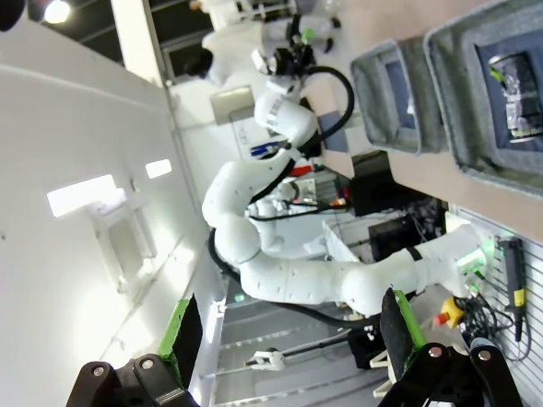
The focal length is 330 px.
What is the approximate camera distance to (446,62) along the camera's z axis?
0.44m

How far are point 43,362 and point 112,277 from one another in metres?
1.10

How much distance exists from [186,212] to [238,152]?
1.52 meters

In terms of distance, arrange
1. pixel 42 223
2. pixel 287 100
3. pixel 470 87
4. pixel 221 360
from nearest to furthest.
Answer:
pixel 470 87 → pixel 287 100 → pixel 42 223 → pixel 221 360

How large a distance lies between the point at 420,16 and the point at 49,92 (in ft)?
8.63

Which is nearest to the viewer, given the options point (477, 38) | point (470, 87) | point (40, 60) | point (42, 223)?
point (477, 38)

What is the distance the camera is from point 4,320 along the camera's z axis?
1.22 m

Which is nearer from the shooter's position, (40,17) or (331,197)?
(331,197)

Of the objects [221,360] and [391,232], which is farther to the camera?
[221,360]

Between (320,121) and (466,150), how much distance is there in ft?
6.08

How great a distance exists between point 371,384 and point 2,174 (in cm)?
400.4

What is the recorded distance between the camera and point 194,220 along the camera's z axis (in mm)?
5381

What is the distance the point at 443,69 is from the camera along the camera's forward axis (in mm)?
440

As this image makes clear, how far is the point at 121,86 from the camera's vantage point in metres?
3.73

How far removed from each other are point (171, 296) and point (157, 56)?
426.7 cm

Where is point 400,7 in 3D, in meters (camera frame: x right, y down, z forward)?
(0.268, -0.405, 0.583)

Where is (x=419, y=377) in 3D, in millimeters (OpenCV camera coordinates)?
(46, 53, 88)

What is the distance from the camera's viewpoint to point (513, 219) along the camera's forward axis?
44.7 centimetres

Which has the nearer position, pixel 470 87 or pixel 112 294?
pixel 470 87

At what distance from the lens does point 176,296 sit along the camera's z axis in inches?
144.24

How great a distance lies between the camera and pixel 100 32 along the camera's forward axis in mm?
5065

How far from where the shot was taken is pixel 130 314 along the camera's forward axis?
8.337 ft

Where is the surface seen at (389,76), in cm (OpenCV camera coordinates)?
(28.7, -30.9, 75.3)
